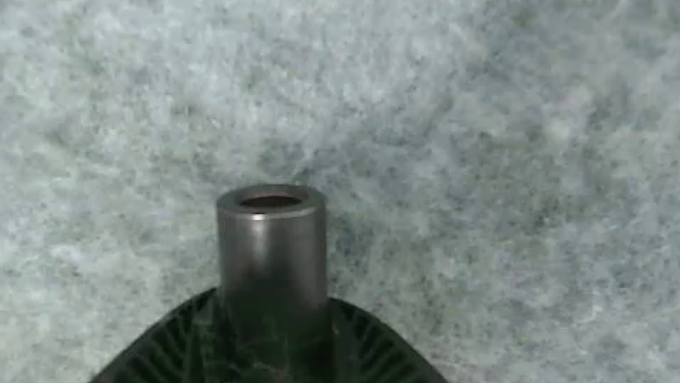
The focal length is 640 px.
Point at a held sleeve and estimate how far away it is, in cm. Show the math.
Pixel: (271, 258)
Edges: (220, 297), (327, 292)
Span in pixels = √((327 − 220)² + (297 − 292)²) = 107 px
Physical span ≈ 1.9 cm
Distance = focal length × physical span / span in pixels = 640 × 1.9 / 107 = 11.4 cm
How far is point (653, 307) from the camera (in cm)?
13.3
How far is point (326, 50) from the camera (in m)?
0.119
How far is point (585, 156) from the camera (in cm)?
12.7
